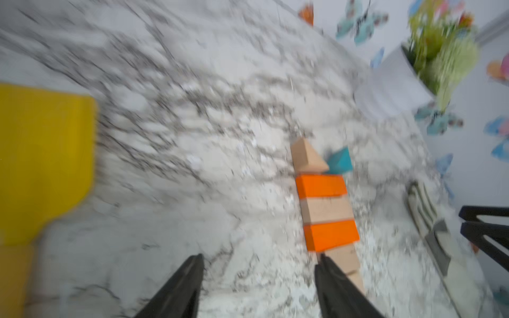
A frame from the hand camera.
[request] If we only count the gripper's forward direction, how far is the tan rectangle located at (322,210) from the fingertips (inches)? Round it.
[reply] 4 inches
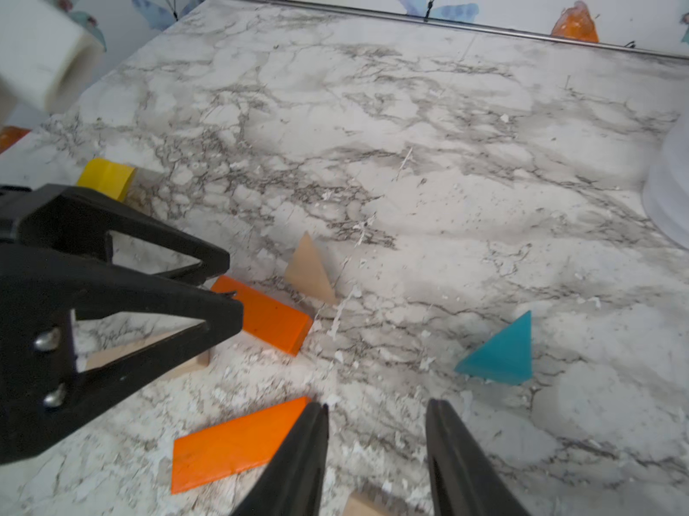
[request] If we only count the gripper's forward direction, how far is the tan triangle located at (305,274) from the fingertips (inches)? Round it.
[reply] 5 inches
